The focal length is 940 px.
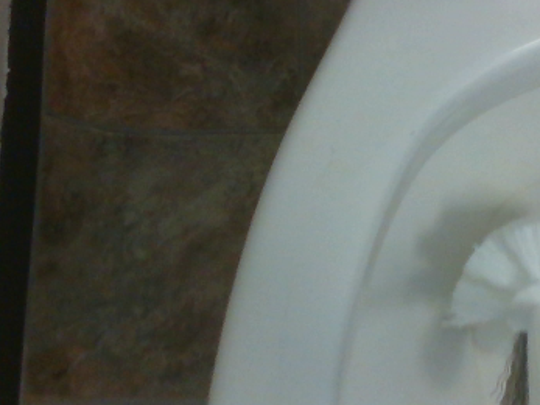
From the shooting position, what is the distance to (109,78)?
0.667 m

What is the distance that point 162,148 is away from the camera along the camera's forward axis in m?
0.653

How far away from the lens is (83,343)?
0.627 meters

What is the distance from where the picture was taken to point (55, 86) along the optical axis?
675 millimetres

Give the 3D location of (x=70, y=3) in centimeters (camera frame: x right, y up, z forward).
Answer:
(-13.8, 13.9, 67.6)

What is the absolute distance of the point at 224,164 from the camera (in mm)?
645

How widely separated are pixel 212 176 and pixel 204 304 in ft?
0.282

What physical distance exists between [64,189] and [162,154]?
69mm

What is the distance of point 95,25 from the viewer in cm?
67.3

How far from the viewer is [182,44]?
0.664m

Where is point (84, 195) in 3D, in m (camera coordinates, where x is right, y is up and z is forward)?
(-0.124, 0.005, 0.650)

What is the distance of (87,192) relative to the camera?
65.0 cm

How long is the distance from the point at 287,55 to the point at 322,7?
44mm

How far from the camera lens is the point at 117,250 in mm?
643

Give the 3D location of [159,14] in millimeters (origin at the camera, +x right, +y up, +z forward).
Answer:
(-77, 132, 672)

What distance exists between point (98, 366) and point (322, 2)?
0.290 m
